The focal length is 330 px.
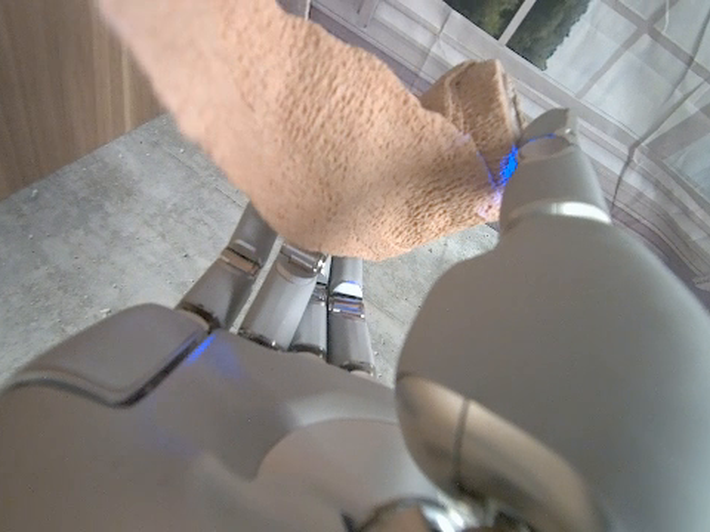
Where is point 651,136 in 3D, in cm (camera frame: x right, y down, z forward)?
(38.5, -15.6, 47.1)

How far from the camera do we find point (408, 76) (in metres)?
0.502

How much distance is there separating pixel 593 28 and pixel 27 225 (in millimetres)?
687

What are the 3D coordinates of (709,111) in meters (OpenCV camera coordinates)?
(0.411, -0.166, 0.428)

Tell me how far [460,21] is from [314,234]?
0.465 meters

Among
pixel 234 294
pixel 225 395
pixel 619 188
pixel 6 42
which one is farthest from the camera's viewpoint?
pixel 619 188

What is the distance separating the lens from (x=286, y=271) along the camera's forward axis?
0.112 metres

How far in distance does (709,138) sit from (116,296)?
28.52 inches

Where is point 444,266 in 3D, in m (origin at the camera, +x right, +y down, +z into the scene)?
(0.177, 0.002, 0.681)

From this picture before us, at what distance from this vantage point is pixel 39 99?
12.61 inches

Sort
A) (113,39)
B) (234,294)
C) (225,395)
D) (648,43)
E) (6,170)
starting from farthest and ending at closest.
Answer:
(648,43)
(113,39)
(6,170)
(234,294)
(225,395)

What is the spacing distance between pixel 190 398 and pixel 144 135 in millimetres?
550

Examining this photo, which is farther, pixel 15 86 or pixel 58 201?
pixel 58 201

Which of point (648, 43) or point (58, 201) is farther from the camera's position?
point (648, 43)

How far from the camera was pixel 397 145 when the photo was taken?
0.100 m

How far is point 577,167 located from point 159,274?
0.427m

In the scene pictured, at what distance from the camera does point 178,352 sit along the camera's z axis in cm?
6.5

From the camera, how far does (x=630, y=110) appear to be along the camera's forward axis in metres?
0.464

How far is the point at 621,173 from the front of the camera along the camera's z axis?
0.515 metres

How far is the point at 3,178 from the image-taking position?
12.93 inches

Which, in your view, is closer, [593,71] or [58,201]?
[58,201]

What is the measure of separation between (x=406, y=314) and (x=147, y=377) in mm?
523

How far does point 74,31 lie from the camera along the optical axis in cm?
31.9
